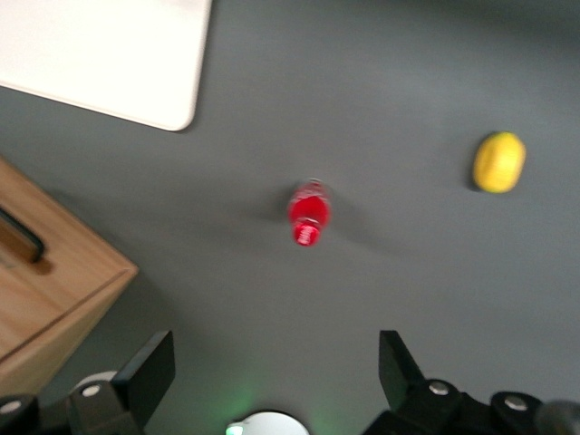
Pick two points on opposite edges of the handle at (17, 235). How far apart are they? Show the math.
Physical size ≈ 4.0 cm
Edges: (8, 248), (25, 226)
Size in the image = √((25 − 8)² + (248 − 226)²) = 28 px
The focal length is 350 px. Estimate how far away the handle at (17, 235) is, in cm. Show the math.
Depth = focal length × physical size ÷ size in the image = 350 × 4.0 ÷ 28 = 50.0 cm
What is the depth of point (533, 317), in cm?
59.2
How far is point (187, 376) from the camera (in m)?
0.69
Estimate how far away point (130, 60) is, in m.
0.52
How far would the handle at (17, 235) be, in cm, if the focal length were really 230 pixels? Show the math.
Depth = focal length × physical size ÷ size in the image = 230 × 4.0 ÷ 28 = 32.9 cm
